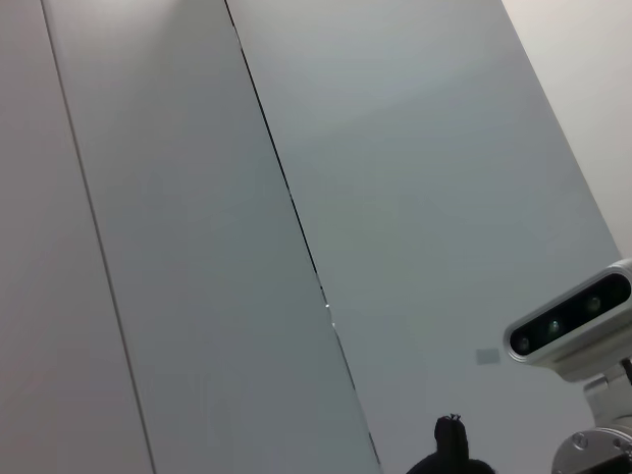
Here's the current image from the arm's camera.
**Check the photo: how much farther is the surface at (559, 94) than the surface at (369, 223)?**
About 54.2 centimeters

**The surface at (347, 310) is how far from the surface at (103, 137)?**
About 45.7 centimeters

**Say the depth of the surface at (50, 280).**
About 54.2 centimeters

